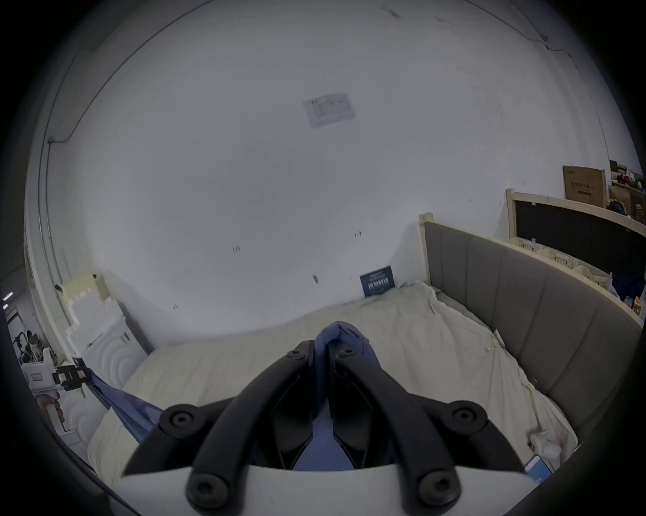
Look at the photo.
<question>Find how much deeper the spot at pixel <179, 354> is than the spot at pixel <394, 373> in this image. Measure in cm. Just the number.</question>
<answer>42.2</answer>
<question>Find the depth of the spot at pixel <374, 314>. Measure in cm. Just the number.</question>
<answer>80.9</answer>
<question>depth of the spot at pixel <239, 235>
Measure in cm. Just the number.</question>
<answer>89.8</answer>
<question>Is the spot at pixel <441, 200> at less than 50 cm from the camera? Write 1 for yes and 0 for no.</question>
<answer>0</answer>
